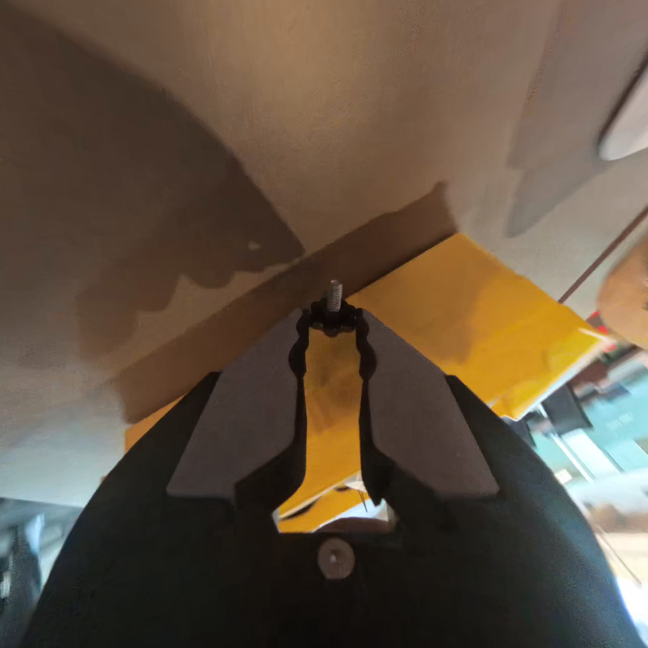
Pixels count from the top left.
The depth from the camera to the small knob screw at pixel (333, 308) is 13.8cm.
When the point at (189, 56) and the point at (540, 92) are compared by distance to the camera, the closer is the point at (189, 56).
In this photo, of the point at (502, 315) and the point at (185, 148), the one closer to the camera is the point at (185, 148).
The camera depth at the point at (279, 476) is 6.7cm.
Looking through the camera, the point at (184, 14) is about 8.6cm away.
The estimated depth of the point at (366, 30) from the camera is 10.4cm.
